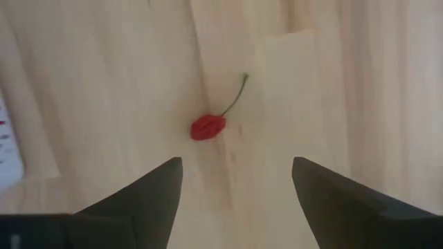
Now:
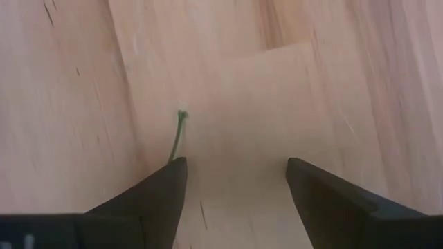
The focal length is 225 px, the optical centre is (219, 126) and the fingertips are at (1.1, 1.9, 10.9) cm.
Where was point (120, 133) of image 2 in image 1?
[192, 78]
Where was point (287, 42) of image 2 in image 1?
[299, 28]
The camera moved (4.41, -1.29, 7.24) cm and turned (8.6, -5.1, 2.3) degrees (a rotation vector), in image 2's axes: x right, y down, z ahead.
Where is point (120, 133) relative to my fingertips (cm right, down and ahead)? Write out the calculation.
In image 1: (192, 78)
Lens distortion: small
Without the rotation = (192, 78) rotated by (-8.6, 5.1, -2.3) degrees = (211, 113)
Parallax in x = 211 - 120 = 91 px
Pixels from centre = 211 - 219 = -8 px
Depth = (focal length · move right - pixels from centre · move ahead) / parallax = (225 · 4.41 - (-8) · 7.24) / 91 = (992.25 - (-57.92)) / 91 = 1050.17 / 91 = 11.5 cm
Right of the camera = (x - centre x) · depth / focal length = (120 - 219) · 11.5 / 225 = -5.1 cm
Down from the camera = (y - centre y) · depth / focal length = (133 - 126) · 11.5 / 225 = 0.4 cm
Offset = (right, down, depth) - fingertips = (-5.1, 0.4, 11.5) - (1.1, 1.9, 10.9) = (-6.2, -1.5, 0.6) cm
Between the fingers? no
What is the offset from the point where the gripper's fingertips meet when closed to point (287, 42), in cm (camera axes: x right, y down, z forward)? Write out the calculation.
In image 1: (299, 28)
Lens distortion: small
Without the rotation = (299, 28) rotated by (-8.6, 5.1, -2.3) degrees = (314, 60)
Parallax in x = 314 - 287 = 27 px
Pixels from centre = 314 - 219 = 95 px
Depth = (focal length · move right - pixels from centre · move ahead) / parallax = (225 · 4.41 - 95 · 7.24) / 27 = (992.25 - 687.8) / 27 = 304.45 / 27 = 11.3 cm
Right of the camera = (x - centre x) · depth / focal length = (287 - 219) · 11.3 / 225 = 3.4 cm
Down from the camera = (y - centre y) · depth / focal length = (42 - 126) · 11.3 / 225 = -4.2 cm
Offset = (right, down, depth) - fingertips = (3.4, -4.2, 11.3) - (1.1, 1.9, 10.9) = (2.3, -6.1, 0.4) cm
Between the fingers? no
